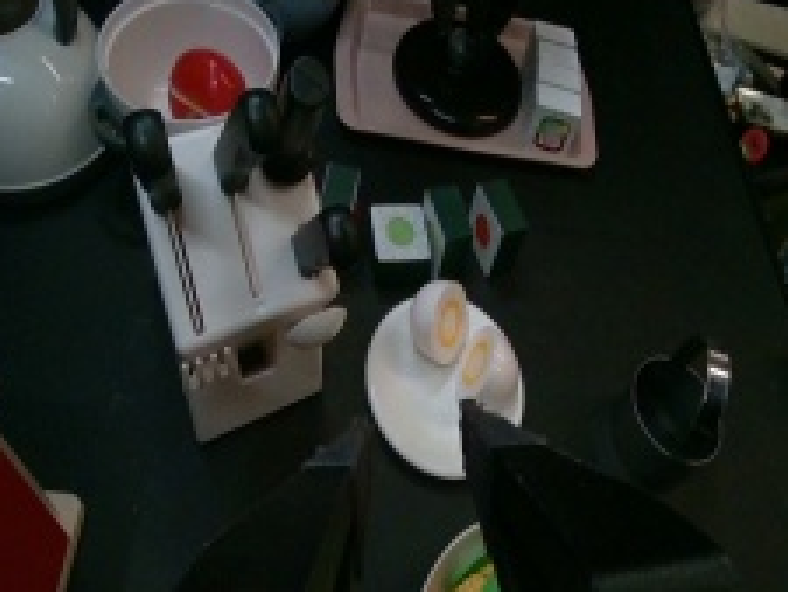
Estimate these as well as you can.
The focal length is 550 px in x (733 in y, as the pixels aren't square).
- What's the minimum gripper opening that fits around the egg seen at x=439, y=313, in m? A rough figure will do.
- Probably around 0.04 metres.
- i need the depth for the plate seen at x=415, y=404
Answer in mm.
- Its depth is about 337 millimetres.
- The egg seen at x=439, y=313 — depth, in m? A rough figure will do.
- Its depth is about 0.33 metres.
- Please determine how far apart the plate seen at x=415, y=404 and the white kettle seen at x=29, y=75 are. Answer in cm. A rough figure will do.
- 29 centimetres
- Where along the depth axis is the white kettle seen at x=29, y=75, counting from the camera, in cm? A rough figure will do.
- It's roughly 34 centimetres from the lens.
